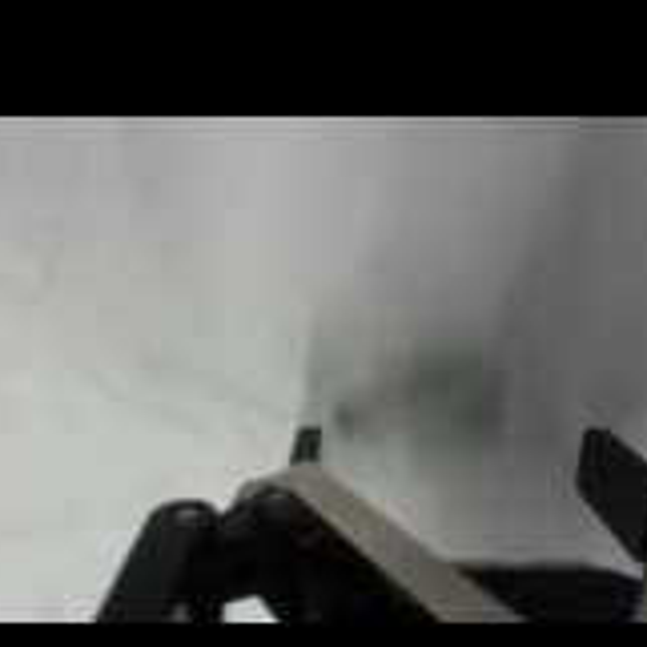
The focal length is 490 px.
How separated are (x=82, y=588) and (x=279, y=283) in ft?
0.520

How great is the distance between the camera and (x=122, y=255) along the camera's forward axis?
183mm

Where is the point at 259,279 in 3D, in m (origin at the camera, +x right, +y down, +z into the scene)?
(-0.022, -0.015, 0.175)

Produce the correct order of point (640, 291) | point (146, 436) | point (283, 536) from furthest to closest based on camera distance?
point (146, 436) > point (640, 291) > point (283, 536)

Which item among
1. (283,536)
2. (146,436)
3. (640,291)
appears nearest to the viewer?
(283,536)

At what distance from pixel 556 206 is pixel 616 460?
8.3 cm

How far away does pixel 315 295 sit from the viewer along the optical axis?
0.173m

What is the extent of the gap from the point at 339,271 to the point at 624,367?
0.103m

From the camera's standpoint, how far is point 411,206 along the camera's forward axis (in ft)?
0.540

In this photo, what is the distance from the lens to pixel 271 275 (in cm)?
17.3

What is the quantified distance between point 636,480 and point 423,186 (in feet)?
0.352

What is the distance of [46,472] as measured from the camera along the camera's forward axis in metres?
0.200

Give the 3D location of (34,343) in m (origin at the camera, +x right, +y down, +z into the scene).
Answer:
(-0.110, 0.008, 0.194)

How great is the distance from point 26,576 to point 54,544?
0.89 inches

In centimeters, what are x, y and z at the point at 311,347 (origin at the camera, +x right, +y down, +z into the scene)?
(-0.4, 0.9, 17.6)

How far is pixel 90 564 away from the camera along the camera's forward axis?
202 millimetres

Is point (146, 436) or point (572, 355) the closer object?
point (572, 355)

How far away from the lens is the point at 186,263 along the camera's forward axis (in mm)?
180

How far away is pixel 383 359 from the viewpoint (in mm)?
172

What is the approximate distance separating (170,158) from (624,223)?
15.2 centimetres

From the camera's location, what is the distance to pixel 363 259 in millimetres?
169

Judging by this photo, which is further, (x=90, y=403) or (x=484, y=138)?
(x=90, y=403)
